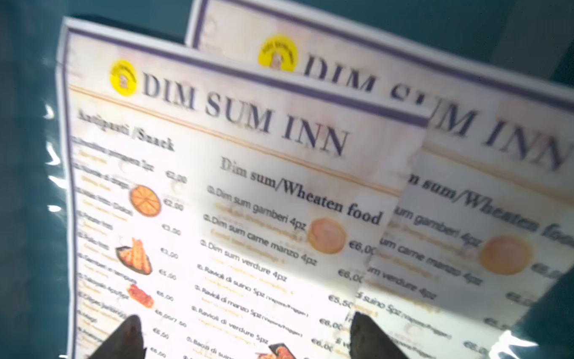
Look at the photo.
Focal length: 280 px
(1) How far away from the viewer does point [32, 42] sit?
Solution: 9.7 cm
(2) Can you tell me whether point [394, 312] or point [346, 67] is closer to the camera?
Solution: point [346, 67]
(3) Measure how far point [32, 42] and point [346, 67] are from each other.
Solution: 11.9 cm
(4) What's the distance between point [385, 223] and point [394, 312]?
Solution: 3.8 cm
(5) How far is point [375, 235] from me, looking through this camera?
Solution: 11.1 cm
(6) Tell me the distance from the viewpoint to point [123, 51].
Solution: 9.4 cm
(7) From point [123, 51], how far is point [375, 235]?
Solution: 11.1 cm
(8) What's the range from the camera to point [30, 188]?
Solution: 12.1 cm
